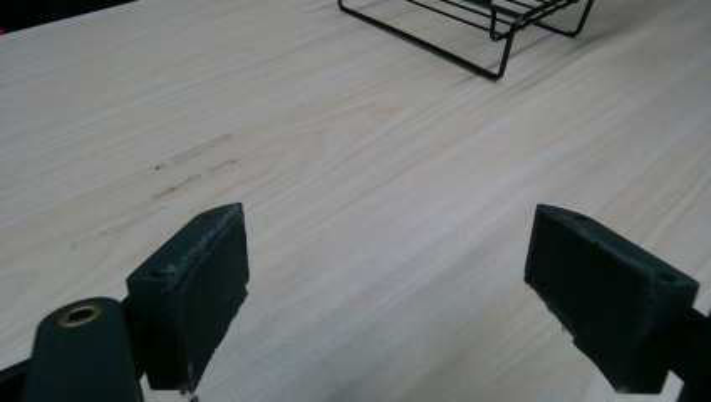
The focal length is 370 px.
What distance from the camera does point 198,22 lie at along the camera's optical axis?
1.212 ft

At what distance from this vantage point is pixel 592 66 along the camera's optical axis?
28.1cm

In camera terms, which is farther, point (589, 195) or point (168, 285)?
point (589, 195)

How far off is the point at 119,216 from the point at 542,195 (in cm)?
23.6

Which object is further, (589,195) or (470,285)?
(589,195)

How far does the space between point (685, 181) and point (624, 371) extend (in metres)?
0.19

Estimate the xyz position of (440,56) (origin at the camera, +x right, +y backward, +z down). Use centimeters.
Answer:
(7.0, -30.1, -12.1)

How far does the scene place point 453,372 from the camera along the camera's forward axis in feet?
0.47

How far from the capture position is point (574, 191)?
0.20 m

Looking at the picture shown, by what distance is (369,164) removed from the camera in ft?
0.73

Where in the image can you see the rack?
(495, 25)

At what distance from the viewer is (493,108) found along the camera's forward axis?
25.2 cm

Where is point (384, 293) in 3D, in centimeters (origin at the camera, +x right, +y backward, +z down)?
(1.3, -16.6, 4.2)

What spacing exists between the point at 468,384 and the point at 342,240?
85mm

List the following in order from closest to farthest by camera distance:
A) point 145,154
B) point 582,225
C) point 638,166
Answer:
1. point 582,225
2. point 638,166
3. point 145,154

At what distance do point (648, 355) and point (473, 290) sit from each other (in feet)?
0.32

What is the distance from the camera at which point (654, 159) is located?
21.2 cm

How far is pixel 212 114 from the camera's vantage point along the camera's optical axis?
264 mm
